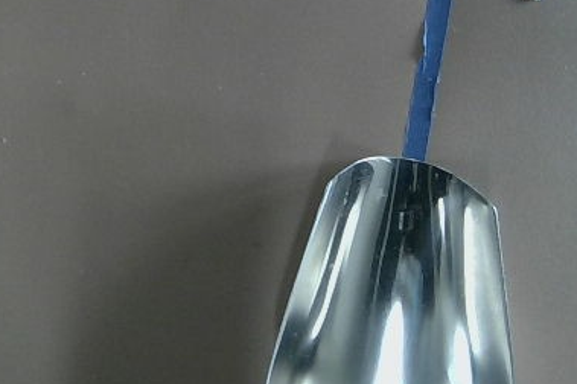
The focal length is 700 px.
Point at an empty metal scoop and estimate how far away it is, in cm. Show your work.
Position in the image: (401, 342)
Opposite edges: (283, 316), (507, 316)
Size in pixels = 507 − 283 = 224 px
True size ≈ 9.2 cm
Depth = focal length × true size ÷ size in pixels = 700 × 9.2 ÷ 224 = 28.7 cm
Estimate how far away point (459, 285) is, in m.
0.286
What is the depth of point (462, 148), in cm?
30.6
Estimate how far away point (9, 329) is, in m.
0.328
